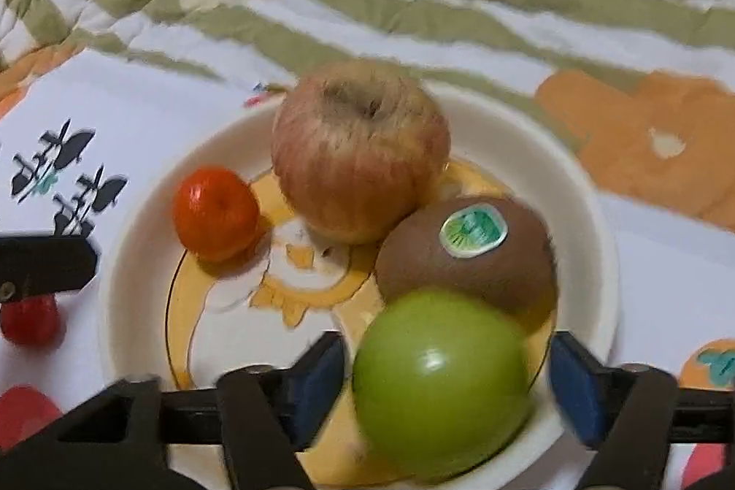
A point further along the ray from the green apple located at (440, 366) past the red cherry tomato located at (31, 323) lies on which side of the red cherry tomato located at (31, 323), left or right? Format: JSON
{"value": "left"}
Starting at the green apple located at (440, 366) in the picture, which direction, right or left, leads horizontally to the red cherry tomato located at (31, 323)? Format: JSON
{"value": "left"}
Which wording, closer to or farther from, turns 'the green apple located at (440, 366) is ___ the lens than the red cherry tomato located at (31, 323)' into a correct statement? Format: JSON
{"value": "closer to"}
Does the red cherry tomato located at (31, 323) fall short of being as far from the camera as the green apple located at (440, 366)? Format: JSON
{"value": "no"}
